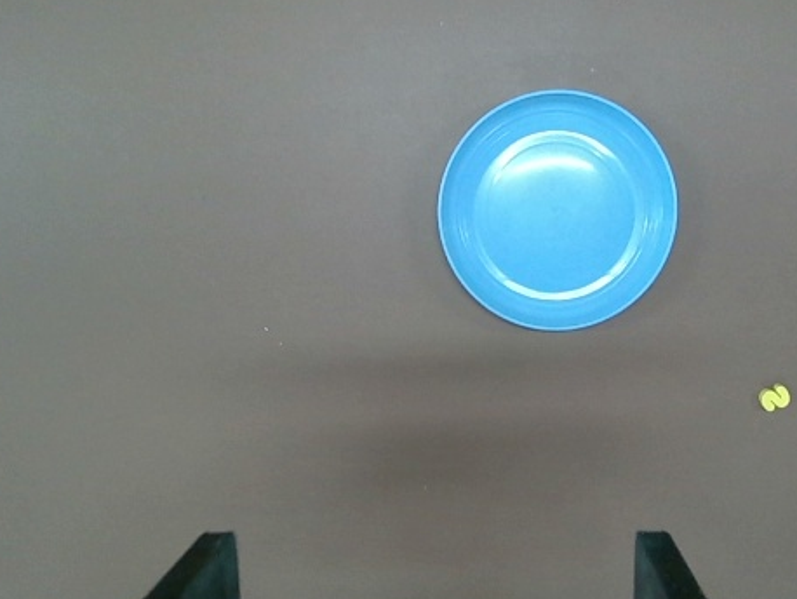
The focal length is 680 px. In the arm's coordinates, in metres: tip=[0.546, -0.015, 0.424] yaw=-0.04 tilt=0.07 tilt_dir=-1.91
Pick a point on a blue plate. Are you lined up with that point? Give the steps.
Blue plate: pixel (557, 187)
Going straight down, the gripper lands at: (478, 290)
Error right in the picture: about 0.068 m
Error up in the picture: about 0.085 m
Picture right, in the arm's axes = (cos(yaw), sin(yaw)) = (cos(-0.04), sin(-0.04)) = (0.999, -0.040)
Picture up, in the arm's axes = (-sin(yaw), cos(yaw)) = (0.040, 0.999)
Move = error right * picture right + error up * picture up = 0.068 * (0.999, -0.040) + 0.085 * (0.040, 0.999) = (0.071, 0.082) m
Target = tip + move = (0.546, -0.015) + (0.071, 0.082) = (0.617, 0.067) m
Length of the move = sqrt(0.071^2 + 0.082^2) = 0.108 m
Lined up (within 0.02 m)? 0.108 >= 0.02, so no
